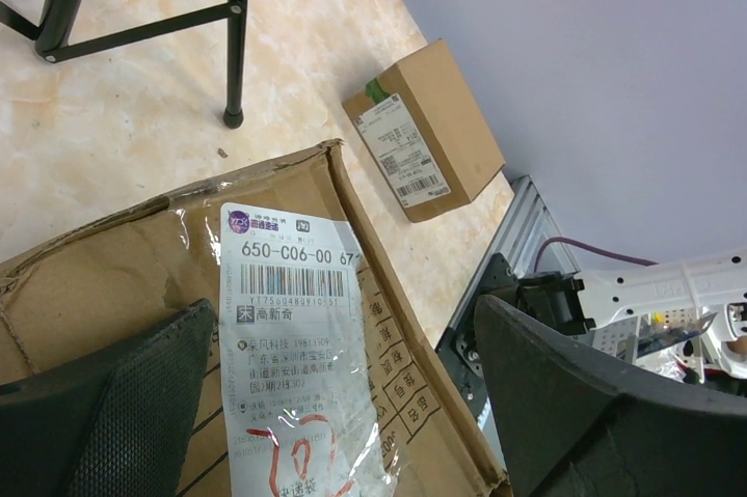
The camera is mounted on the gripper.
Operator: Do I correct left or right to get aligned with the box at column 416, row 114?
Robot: right
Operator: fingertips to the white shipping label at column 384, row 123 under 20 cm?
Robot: no
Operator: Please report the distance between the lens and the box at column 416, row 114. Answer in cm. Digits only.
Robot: 49.8
